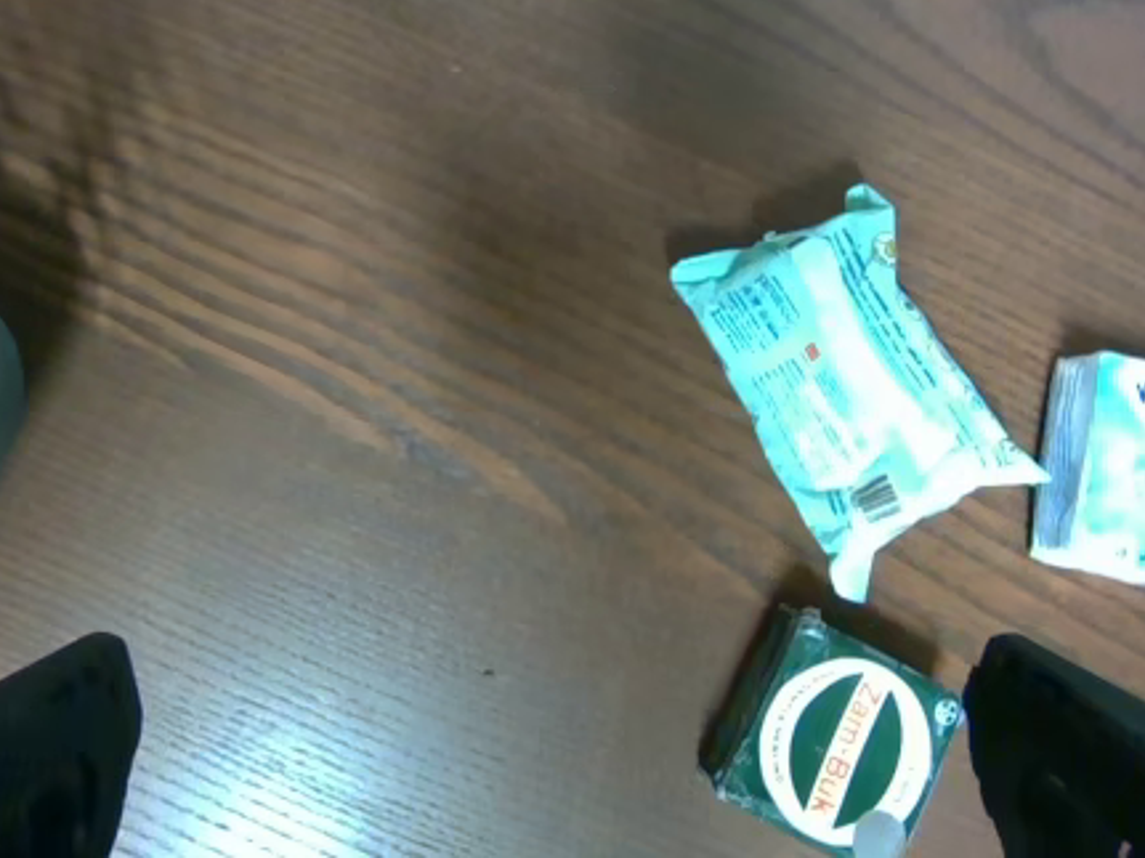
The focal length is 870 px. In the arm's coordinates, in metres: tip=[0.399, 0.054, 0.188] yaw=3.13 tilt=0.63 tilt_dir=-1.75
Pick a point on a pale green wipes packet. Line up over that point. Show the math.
Pale green wipes packet: pixel (885, 442)
Where the gripper would land: (471, 577)
Offset right in the image ~ 0.127 m
Offset up in the image ~ 0.044 m
Image right, in the arm's axes = (cos(yaw), sin(yaw)) = (cos(3.13), sin(3.13)) = (-1.000, 0.012)
Image up, in the arm's axes = (-sin(yaw), cos(yaw)) = (-0.012, -1.000)
Move = offset right * image right + offset up * image up = 0.127 * (-1.000, 0.012) + 0.044 * (-0.012, -1.000) = (-0.128, -0.042) m
New position = tip + move = (0.399, 0.054) + (-0.128, -0.042) = (0.271, 0.012) m
Distance to move = sqrt((-0.128)**2 + (-0.042)**2) = 0.135 m
Lined up before the move (within 0.02 m)? 0.135 >= 0.02, so no
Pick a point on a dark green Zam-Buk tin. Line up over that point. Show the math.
Dark green Zam-Buk tin: pixel (824, 750)
Where the gripper would land: (471, 577)
Offset right in the image ~ 0.110 m
Offset up in the image ~ -0.051 m
Image right, in the arm's axes = (cos(yaw), sin(yaw)) = (cos(3.13), sin(3.13)) = (-1.000, 0.012)
Image up, in the arm's axes = (-sin(yaw), cos(yaw)) = (-0.012, -1.000)
Move = offset right * image right + offset up * image up = 0.110 * (-1.000, 0.012) + (-0.051) * (-0.012, -1.000) = (-0.109, 0.052) m
New position = tip + move = (0.399, 0.054) + (-0.109, 0.052) = (0.290, 0.106) m
Distance to move = sqrt((-0.109)**2 + 0.052**2) = 0.121 m
Lined up before the move (within 0.02 m)? 0.121 >= 0.02, so no
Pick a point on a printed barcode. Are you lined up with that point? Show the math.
Printed barcode: pixel (872, 498)
Where the gripper would land: (471, 577)
Offset right in the image ~ 0.125 m
Offset up in the image ~ 0.026 m
Image right, in the arm's axes = (cos(yaw), sin(yaw)) = (cos(3.13), sin(3.13)) = (-1.000, 0.012)
Image up, in the arm's axes = (-sin(yaw), cos(yaw)) = (-0.012, -1.000)
Move = offset right * image right + offset up * image up = 0.125 * (-1.000, 0.012) + 0.026 * (-0.012, -1.000) = (-0.125, -0.024) m
New position = tip + move = (0.399, 0.054) + (-0.125, -0.024) = (0.274, 0.030) m
Distance to move = sqrt((-0.125)**2 + (-0.024)**2) = 0.127 m
Lined up (within 0.02 m)? 0.127 >= 0.02, so no
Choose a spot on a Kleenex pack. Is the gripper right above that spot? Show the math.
Kleenex pack: pixel (1138, 415)
Where the gripper would land: (471, 577)
Offset right in the image ~ 0.220 m
Offset up in the image ~ 0.055 m
Image right, in the arm's axes = (cos(yaw), sin(yaw)) = (cos(3.13), sin(3.13)) = (-1.000, 0.012)
Image up, in the arm's axes = (-sin(yaw), cos(yaw)) = (-0.012, -1.000)
Move = offset right * image right + offset up * image up = 0.220 * (-1.000, 0.012) + 0.055 * (-0.012, -1.000) = (-0.221, -0.052) m
New position = tip + move = (0.399, 0.054) + (-0.221, -0.052) = (0.178, 0.002) m
Distance to move = sqrt((-0.221)**2 + (-0.052)**2) = 0.227 m
Lined up (within 0.02 m)? 0.227 >= 0.02, so no
